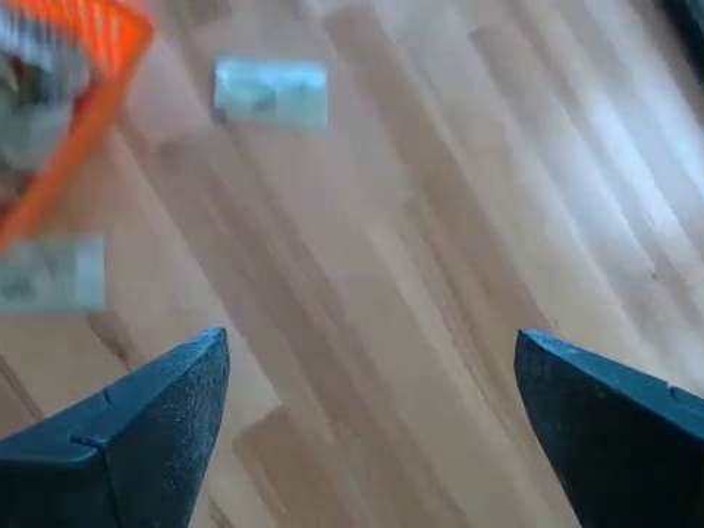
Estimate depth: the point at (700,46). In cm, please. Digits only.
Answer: 38.3
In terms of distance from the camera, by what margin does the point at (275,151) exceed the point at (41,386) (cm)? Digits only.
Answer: 5.5
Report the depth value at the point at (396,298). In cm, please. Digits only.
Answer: 27.0
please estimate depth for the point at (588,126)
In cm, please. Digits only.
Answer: 34.1
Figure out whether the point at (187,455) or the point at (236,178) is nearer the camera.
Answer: point at (187,455)
